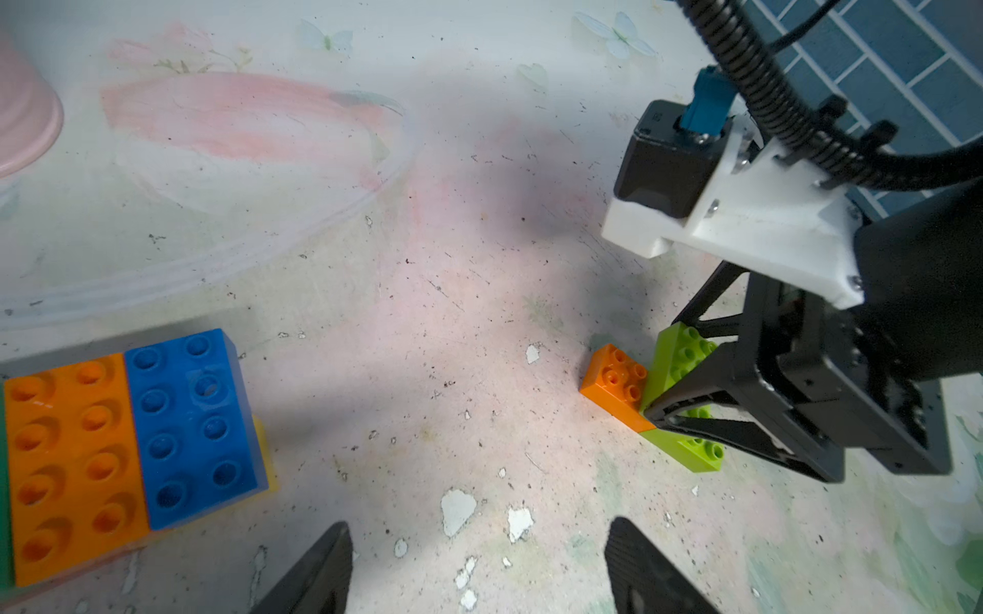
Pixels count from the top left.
<question>What's the remaining forward stroke to the orange brick at (77, 480)? No need to be exact. Use a full sentence.</question>
<answer>Moving straight along its axis, the tool tip reaches the level of the orange brick at (77, 480) after 0.02 meters.</answer>
<question>Does the orange brick at (77, 480) lie left or right of the jaws? Use a full sentence.</question>
<answer>In the photo, the orange brick at (77, 480) is found to the left of the gripper.</answer>
